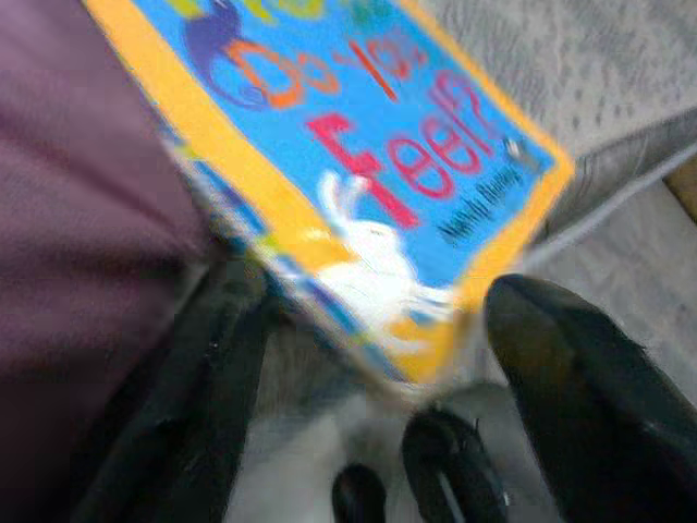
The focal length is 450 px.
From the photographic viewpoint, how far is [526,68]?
0.754 ft

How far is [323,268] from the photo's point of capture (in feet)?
0.33

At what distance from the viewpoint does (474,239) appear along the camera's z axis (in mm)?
132

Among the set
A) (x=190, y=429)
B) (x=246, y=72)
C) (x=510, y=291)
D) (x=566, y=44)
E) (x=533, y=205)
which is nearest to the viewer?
(x=190, y=429)

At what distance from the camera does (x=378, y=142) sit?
0.440ft

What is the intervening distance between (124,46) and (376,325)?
9.0 centimetres

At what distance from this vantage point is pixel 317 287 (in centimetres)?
10.0

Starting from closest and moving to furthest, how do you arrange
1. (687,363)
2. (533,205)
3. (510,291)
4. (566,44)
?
(510,291), (533,205), (566,44), (687,363)

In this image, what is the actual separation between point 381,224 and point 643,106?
0.26 m

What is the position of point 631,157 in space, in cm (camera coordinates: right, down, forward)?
(17.5, -6.4, 27.0)

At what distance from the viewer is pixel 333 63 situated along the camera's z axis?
0.468 feet

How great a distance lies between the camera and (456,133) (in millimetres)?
157

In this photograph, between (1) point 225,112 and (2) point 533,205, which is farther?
(2) point 533,205

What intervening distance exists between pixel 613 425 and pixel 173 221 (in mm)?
90

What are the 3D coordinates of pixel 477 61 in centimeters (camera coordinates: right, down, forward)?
(6.0, -9.4, 20.7)

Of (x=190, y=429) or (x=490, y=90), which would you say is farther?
(x=490, y=90)

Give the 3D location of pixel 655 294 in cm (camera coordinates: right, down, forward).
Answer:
(65.5, 7.5, 93.2)

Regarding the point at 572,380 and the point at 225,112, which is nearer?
the point at 572,380

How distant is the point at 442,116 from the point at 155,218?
0.353ft

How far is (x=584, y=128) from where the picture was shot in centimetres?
23.1

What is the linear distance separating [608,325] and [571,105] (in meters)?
0.20

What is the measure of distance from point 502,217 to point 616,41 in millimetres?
252

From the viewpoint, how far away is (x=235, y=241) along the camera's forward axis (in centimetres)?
10.0
